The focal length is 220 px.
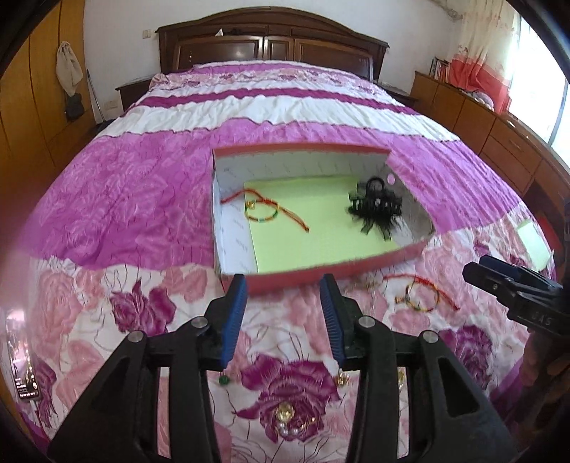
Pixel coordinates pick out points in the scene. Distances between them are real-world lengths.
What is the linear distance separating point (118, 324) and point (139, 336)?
0.167 meters

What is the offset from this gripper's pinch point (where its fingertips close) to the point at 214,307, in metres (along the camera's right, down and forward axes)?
(-0.029, 0.000, -0.042)

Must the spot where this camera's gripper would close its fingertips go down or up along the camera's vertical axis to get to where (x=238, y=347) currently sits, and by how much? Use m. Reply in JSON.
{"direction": "down", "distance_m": 0.078}

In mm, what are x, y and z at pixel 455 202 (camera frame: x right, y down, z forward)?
(391, -56, 373)

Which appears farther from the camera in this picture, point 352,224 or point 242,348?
point 352,224

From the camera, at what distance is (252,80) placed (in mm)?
966

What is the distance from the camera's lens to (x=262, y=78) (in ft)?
3.282

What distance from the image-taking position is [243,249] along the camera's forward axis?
25.8 cm

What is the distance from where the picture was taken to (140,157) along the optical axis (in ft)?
1.245

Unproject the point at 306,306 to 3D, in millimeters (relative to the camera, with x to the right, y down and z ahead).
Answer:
(26, 82, 215)

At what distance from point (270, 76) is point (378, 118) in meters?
0.723

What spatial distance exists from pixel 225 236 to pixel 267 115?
42.8cm

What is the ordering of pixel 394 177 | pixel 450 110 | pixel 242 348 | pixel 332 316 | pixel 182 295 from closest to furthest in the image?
1. pixel 332 316
2. pixel 242 348
3. pixel 182 295
4. pixel 394 177
5. pixel 450 110

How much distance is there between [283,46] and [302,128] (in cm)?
148.7

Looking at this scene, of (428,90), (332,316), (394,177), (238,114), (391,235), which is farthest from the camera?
(428,90)

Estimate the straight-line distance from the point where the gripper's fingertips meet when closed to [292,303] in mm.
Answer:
98

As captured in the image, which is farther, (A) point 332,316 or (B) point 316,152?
(B) point 316,152

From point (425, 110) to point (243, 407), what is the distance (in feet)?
8.099

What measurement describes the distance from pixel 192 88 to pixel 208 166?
829 mm

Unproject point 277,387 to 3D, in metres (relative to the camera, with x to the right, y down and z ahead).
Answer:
(-0.003, 0.144, 0.158)

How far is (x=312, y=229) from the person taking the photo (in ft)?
0.942

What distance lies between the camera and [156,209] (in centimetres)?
27.6

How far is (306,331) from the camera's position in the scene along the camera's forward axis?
0.646 feet

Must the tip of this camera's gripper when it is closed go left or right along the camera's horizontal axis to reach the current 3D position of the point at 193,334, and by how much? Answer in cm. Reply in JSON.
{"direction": "left", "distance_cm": 3.2}

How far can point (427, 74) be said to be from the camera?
157.6cm

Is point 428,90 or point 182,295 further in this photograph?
point 428,90

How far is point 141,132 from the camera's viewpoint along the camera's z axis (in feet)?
1.519
